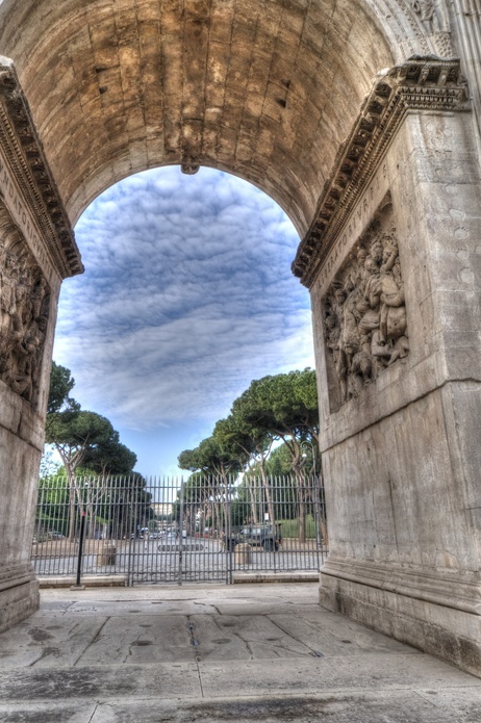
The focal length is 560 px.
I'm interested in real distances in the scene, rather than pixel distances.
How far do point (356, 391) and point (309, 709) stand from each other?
17.9ft

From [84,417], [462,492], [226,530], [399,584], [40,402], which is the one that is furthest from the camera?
[84,417]

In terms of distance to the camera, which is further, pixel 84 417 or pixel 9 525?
pixel 84 417

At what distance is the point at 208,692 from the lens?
4509 mm

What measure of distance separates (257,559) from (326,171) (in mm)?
13851

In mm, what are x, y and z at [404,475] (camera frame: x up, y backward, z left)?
(-1376, -6981, -1987)

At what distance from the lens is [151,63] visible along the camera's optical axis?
10.4 m

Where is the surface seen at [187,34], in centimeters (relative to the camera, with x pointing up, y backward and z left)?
(597, -994, 96)

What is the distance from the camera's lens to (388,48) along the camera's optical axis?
7659 millimetres

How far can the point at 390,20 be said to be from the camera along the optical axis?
7.62m

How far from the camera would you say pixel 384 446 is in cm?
768

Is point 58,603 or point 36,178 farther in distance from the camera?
point 58,603

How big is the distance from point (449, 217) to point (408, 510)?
3489mm

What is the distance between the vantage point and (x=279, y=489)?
757 inches

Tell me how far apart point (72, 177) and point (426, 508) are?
30.7 feet

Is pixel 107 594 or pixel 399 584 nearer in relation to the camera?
pixel 399 584

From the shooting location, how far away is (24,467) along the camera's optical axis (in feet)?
30.4

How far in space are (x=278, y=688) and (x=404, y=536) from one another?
2961mm

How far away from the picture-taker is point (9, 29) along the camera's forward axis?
751 centimetres

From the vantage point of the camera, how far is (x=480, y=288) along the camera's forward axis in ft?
20.5

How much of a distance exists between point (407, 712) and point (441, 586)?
6.75ft

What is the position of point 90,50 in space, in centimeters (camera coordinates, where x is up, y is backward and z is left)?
(542, -946, 262)

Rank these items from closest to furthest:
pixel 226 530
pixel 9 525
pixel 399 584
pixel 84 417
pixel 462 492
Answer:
pixel 462 492
pixel 399 584
pixel 9 525
pixel 226 530
pixel 84 417
